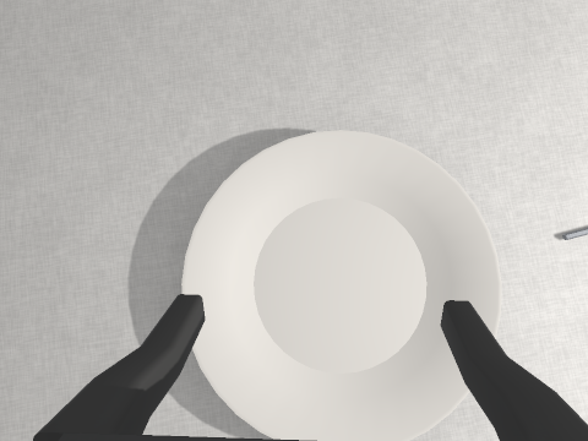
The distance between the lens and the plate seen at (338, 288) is 31.4 centimetres.
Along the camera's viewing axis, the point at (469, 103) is 33.7 centimetres out.
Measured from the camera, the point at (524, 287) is 31.4 centimetres away.
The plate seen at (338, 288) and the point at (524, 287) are 15.7 centimetres apart.
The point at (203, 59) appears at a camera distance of 35.0 centimetres.
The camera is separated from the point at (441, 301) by 30.7 centimetres.
